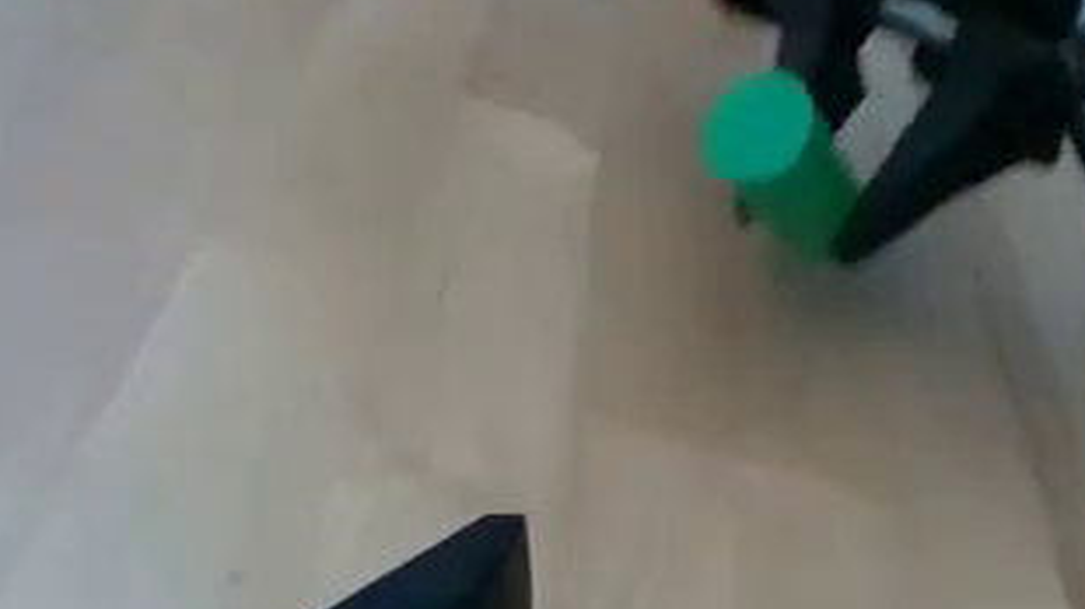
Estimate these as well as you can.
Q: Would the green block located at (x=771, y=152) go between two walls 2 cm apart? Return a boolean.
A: false
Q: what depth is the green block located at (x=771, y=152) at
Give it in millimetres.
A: 297 mm
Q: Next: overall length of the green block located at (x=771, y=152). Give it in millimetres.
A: 47 mm
